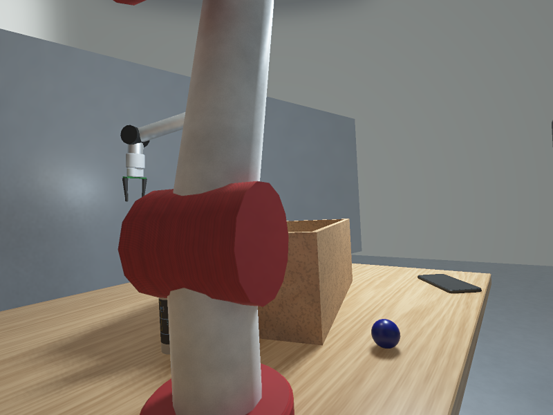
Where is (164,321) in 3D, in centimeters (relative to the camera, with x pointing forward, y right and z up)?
(45.2, -16.8, -17.0)

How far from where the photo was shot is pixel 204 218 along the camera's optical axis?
231 millimetres

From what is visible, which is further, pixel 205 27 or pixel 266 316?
pixel 266 316

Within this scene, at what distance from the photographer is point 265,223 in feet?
0.87

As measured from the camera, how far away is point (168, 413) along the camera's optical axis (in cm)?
26.4

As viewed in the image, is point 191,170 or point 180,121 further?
point 180,121

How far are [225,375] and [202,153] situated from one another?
18.8 centimetres

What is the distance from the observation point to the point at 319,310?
455 millimetres

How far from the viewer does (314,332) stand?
0.46 m

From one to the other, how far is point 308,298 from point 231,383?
0.23 m

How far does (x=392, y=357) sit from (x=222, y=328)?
0.28 m

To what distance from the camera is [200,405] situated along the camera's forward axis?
9.72 inches

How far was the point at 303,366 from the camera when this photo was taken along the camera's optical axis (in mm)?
396

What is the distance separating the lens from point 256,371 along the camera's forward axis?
0.27 meters

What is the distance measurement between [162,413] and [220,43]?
1.129 feet

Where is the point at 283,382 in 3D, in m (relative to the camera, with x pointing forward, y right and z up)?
(0.301, 0.007, -0.174)

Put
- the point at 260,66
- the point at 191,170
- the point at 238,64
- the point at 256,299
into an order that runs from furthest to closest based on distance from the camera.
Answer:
the point at 260,66, the point at 238,64, the point at 191,170, the point at 256,299

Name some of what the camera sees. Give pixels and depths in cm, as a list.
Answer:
- phone (449, 283): 72.0 cm
- ball (386, 333): 42.0 cm
